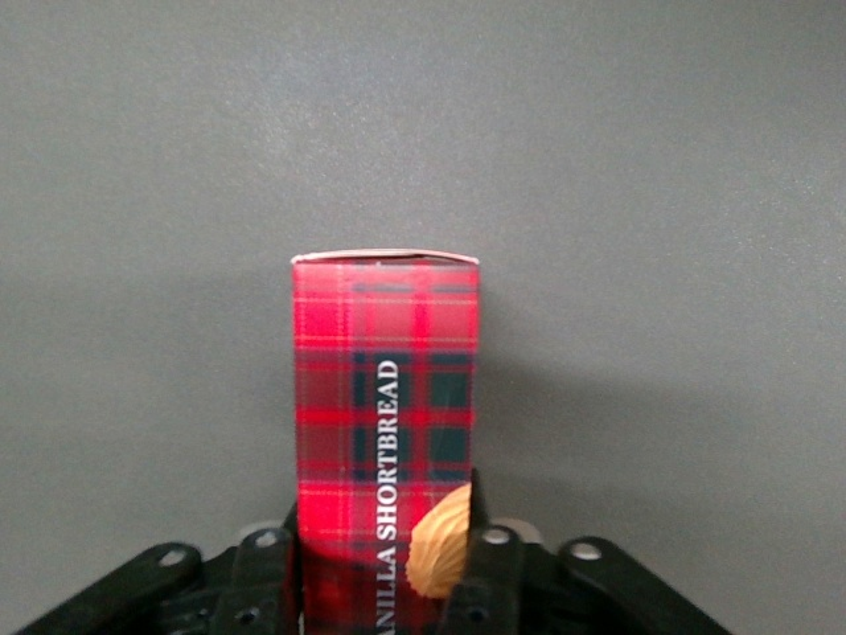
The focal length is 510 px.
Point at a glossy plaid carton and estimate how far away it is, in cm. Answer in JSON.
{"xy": [386, 318], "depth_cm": 10.8}
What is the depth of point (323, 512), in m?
0.115
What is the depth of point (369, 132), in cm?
20.4
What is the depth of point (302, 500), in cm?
11.5
